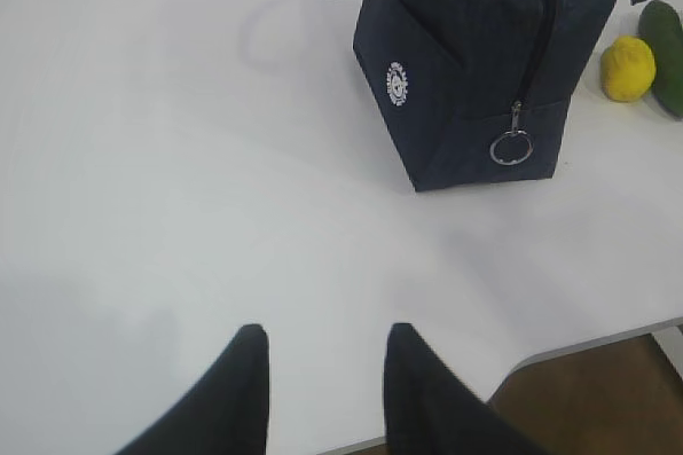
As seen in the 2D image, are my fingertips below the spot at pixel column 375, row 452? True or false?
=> False.
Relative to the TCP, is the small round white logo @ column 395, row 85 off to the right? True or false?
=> True.
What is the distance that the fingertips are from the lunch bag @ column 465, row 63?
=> 0.274 m.
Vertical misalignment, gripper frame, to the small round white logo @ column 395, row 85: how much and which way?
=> 0.017 m up.
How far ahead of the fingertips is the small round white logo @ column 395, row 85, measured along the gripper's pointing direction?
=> 0.320 m.
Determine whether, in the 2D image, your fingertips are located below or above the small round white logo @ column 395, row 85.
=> Below.
